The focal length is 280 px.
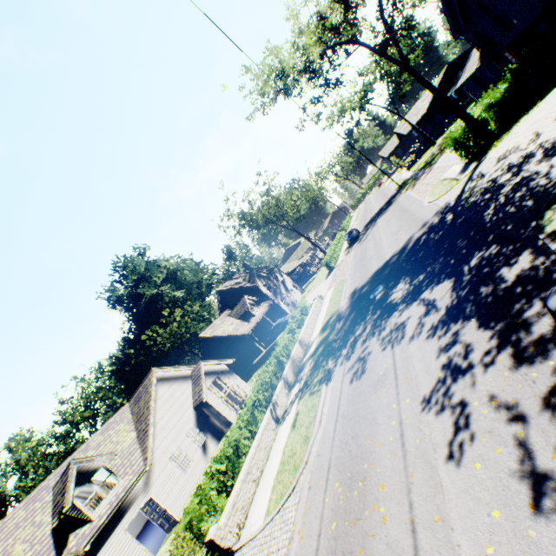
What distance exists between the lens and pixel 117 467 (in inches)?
708

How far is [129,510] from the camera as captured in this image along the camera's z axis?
15867mm

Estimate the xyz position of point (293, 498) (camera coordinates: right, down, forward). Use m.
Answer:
(0.46, 6.70, 8.45)

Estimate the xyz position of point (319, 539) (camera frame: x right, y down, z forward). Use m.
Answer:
(0.96, 6.08, 6.46)

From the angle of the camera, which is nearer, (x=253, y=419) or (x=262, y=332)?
(x=253, y=419)

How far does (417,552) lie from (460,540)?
31.3 inches

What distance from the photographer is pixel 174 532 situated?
15.4 meters

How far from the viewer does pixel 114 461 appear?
18531 mm

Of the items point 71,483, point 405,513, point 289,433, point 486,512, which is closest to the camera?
point 486,512

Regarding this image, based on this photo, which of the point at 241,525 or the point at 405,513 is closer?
the point at 405,513

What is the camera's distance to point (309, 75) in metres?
25.1

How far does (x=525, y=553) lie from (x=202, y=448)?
2134 centimetres

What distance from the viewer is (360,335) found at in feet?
43.7

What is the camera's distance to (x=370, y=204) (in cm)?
6594

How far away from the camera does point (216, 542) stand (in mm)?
8930

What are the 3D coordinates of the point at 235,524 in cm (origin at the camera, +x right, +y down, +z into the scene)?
(-146, 852, 962)

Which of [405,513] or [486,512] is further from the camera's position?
[405,513]

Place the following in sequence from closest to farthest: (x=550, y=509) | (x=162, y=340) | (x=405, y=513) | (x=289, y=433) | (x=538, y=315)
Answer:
1. (x=550, y=509)
2. (x=405, y=513)
3. (x=538, y=315)
4. (x=289, y=433)
5. (x=162, y=340)

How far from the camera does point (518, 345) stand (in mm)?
5770

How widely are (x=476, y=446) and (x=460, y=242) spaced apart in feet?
28.3

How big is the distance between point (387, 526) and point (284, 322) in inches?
1098

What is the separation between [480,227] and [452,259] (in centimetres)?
162

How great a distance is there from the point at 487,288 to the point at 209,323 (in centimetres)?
6918
